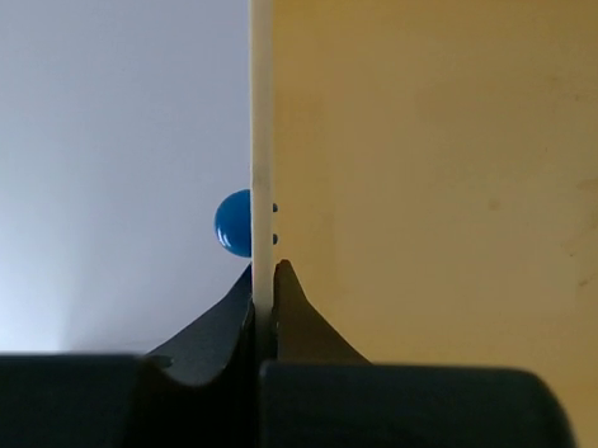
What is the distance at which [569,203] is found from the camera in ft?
0.628

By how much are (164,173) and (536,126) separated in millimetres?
408

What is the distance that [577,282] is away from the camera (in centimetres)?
19.6

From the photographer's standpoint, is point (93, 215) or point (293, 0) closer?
point (293, 0)

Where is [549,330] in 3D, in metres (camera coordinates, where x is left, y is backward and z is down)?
(-0.099, -0.198, 0.042)

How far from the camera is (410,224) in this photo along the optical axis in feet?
0.613

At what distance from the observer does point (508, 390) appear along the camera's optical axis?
0.033 metres

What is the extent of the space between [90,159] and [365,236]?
414 millimetres

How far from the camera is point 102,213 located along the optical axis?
53.7 centimetres

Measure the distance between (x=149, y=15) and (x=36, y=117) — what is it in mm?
157

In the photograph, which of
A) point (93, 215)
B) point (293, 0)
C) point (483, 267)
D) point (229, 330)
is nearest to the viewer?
point (229, 330)

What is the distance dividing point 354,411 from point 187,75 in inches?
19.55

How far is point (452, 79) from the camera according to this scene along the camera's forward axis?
181mm

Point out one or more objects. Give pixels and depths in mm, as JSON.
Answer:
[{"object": "blue knob", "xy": [230, 222], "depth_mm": 141}]

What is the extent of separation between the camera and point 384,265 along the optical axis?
188 millimetres

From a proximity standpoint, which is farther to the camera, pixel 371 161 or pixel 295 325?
pixel 371 161

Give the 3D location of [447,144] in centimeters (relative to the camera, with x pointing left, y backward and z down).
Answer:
(-5.5, -18.4, -3.0)

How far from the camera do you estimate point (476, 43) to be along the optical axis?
18.0 cm
